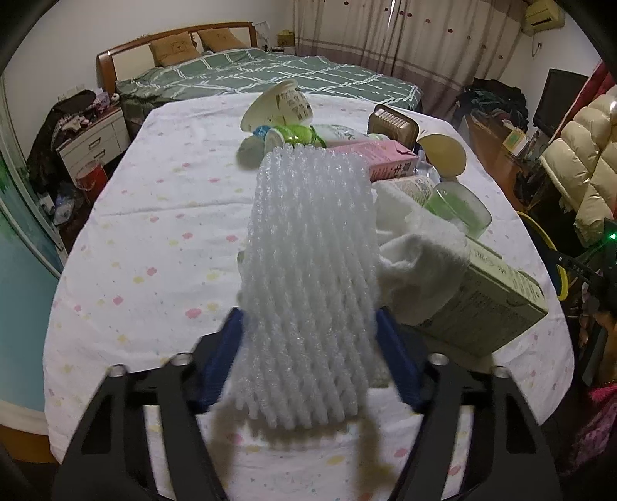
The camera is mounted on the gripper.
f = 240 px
extra camera distance the spot at 294,74 compared to the spot at 427,174 - 40.0in
less depth (the spot at 407,439 vs the spot at 474,219) - The spot at 407,439
est. distance the spot at 407,439 to the spot at 474,219 - 6.5in
range to the spot at 306,190 - 5.3in
the spot at 122,333 z distance from camera - 5.1in
depth to the spot at 270,214 - 5.1in
line length the spot at 294,74 to the spot at 122,333 - 67.3in
